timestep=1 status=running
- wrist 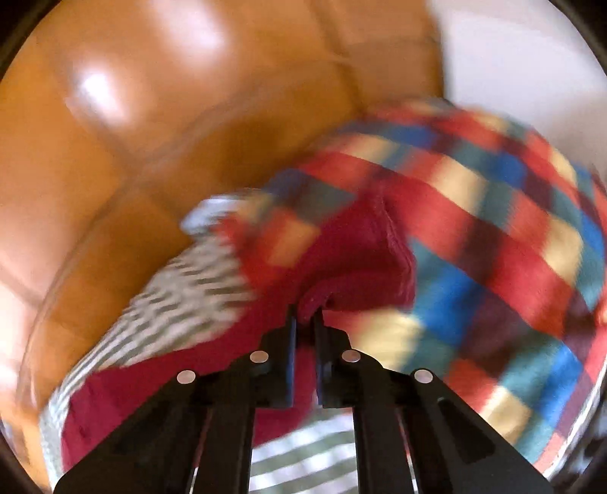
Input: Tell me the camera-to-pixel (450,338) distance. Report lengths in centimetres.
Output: 13.7 centimeters
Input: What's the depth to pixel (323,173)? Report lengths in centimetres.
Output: 27.7 centimeters
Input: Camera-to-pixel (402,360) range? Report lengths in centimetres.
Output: 14.4 centimeters
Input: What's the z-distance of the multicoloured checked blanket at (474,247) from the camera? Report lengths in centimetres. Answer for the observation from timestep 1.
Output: 15.5 centimeters
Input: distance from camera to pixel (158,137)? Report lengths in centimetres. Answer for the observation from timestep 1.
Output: 26.8 centimeters
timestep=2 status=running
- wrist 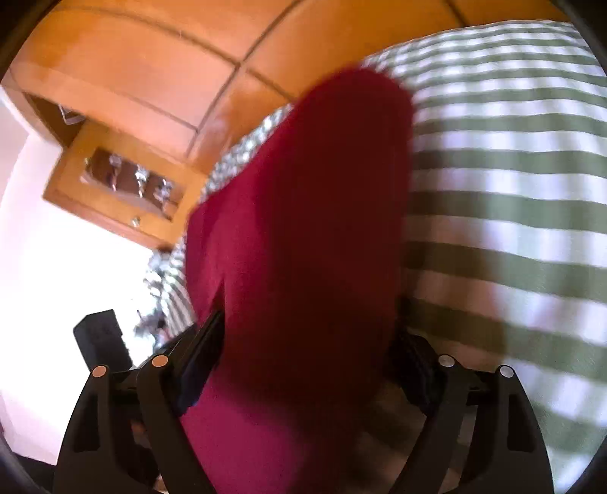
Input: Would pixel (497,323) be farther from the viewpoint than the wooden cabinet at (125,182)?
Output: No
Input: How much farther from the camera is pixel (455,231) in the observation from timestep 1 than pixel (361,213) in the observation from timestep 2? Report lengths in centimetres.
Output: 7.2 centimeters
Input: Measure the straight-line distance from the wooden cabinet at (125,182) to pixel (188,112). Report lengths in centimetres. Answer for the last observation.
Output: 208.5 centimeters
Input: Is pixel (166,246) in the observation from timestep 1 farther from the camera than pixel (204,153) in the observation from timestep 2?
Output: No
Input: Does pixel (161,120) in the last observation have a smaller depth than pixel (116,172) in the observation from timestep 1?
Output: No
